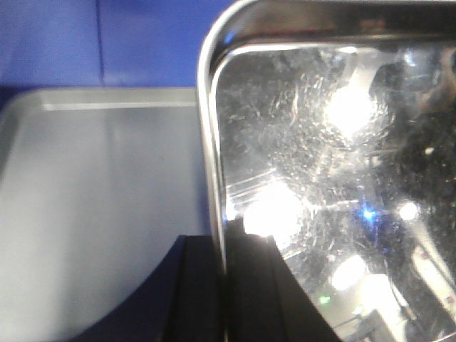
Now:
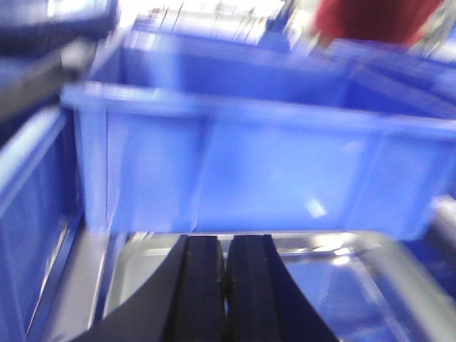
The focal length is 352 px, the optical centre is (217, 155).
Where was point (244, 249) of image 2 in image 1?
on the gripper
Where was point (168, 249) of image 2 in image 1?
[53, 96]
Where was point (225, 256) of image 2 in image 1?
on the gripper
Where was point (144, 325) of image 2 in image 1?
on the gripper
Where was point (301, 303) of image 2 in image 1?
on the gripper
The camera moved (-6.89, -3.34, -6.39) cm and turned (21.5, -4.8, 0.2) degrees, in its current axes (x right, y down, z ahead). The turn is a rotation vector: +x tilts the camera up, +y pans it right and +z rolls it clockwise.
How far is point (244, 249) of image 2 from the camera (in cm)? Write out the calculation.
Same point in image 1: it moves with the camera, so can't triangulate
Estimated depth ≈ 10.0 cm
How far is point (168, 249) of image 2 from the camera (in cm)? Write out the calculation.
Same point in image 1: (53, 96)
Lens distortion: small
Corrected for the turn = (53, 96) rotated by (-21.5, 4.8, -0.2) degrees = (87, 230)
Shift in x = 87 - 168 = -81 px
Pixels from centre = 87 - 217 = -130 px
Depth = (focal length × move right - pixels from centre × move ahead) / shift = (352 × (-6.89) - (-130) × (-6.39)) / (-81) = (-2425.28 - 830.7) / (-81) = -3255.98 / (-81) = 40.2 cm
